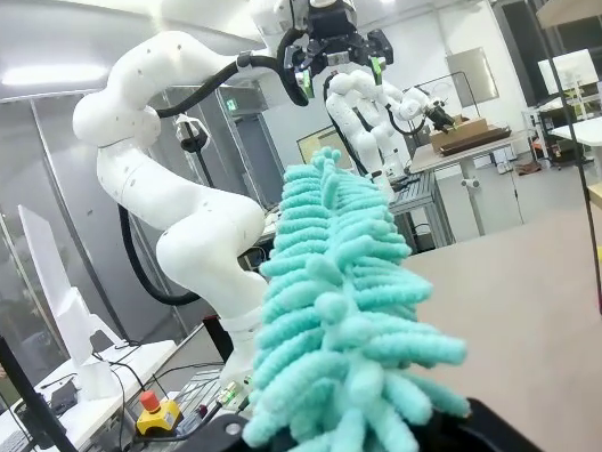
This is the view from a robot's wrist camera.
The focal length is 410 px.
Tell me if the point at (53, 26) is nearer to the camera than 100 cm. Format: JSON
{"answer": false}
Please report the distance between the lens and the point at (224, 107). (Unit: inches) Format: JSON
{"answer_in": 219.2}
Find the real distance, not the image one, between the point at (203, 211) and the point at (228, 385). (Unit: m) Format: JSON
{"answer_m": 0.350}
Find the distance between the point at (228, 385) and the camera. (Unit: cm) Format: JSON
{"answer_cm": 77.2}
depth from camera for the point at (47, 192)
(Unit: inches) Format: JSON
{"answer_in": 118.5}
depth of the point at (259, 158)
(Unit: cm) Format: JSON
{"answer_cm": 596.3}
